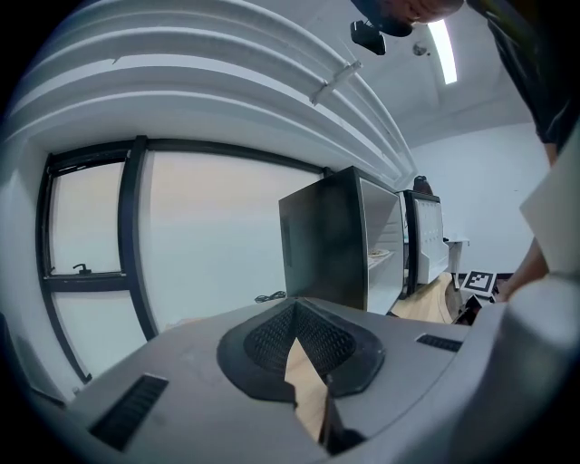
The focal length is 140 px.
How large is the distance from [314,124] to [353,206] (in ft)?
3.73

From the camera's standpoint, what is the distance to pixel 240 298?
0.88 metres

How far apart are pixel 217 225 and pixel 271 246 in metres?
0.42

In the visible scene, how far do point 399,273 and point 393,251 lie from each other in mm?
102

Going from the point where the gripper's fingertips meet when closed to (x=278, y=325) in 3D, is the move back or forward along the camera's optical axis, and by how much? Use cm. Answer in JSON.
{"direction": "back", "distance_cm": 2.6}

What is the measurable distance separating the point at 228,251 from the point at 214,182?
490 millimetres

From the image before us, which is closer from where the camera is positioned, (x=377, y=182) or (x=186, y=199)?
(x=377, y=182)

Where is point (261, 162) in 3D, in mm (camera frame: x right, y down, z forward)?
(-258, -577, 1061)

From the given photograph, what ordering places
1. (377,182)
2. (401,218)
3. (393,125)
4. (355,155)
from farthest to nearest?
(355,155) > (393,125) > (401,218) > (377,182)

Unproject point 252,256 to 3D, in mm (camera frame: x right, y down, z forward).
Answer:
(-289, 184, 960)

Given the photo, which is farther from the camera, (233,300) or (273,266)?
(273,266)

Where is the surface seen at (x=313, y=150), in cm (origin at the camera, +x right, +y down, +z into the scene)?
(18.5, -72.2, 111.4)

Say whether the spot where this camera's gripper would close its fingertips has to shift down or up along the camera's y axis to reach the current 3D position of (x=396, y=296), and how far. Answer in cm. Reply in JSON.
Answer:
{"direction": "down", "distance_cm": 21.3}

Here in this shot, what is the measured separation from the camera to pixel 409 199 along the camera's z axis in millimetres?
471

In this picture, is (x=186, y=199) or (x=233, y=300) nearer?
(x=186, y=199)

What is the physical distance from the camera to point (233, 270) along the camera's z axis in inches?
34.46

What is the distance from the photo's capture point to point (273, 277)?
103.6 cm

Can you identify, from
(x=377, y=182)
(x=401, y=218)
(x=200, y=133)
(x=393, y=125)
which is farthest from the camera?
(x=393, y=125)

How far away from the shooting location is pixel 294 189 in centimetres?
123.4

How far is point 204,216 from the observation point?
0.80 meters

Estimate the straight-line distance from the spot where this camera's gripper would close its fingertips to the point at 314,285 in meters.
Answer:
0.32

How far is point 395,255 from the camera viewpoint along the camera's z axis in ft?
1.72

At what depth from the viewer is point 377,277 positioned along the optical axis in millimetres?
590

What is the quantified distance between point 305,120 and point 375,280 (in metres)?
1.26

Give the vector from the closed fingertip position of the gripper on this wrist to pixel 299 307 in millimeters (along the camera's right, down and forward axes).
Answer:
(-2, 6, -12)

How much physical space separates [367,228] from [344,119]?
991 mm

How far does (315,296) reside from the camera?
0.41m
